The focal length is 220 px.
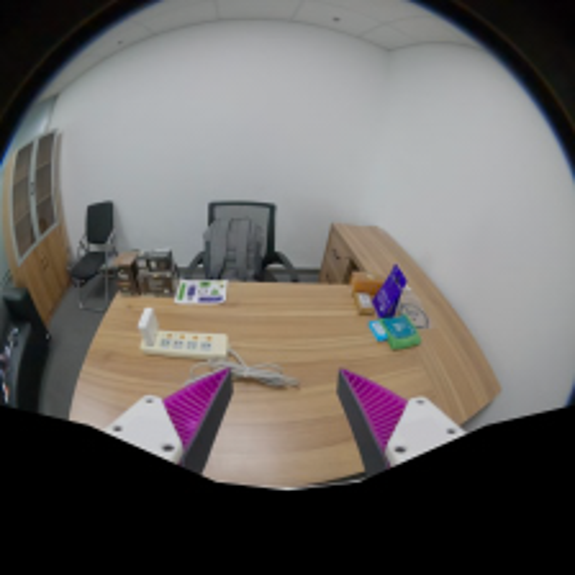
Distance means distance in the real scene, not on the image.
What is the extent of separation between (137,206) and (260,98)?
133.5 centimetres

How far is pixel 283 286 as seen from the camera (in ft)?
2.944

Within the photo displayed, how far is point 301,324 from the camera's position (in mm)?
741

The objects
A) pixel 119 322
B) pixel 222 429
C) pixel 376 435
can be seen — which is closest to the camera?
pixel 376 435

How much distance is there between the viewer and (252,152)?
4.850 ft

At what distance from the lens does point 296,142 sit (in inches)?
57.98

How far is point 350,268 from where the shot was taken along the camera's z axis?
1.308m

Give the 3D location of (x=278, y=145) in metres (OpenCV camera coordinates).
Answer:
(-0.072, -1.081, 1.470)

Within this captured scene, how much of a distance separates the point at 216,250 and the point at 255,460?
1027 millimetres

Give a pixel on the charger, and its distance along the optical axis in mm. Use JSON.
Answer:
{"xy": [147, 322], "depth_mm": 511}

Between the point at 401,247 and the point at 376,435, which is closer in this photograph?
the point at 376,435

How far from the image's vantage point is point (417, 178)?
1204 millimetres

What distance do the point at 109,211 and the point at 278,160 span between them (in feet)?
5.029

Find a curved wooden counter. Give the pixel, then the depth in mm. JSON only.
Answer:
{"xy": [283, 347], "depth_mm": 656}

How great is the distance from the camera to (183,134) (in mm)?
1267

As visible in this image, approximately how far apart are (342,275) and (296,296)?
608 mm

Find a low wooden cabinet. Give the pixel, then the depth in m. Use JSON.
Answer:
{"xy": [360, 252], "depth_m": 1.245}

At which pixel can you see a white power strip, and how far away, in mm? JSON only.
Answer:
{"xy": [180, 337], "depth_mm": 583}

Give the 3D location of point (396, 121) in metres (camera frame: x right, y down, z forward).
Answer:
(0.865, -1.310, 1.248)

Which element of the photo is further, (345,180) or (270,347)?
(345,180)

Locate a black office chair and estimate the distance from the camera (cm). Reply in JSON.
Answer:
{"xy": [268, 219], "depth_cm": 131.7}

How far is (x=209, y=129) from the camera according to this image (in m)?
1.291
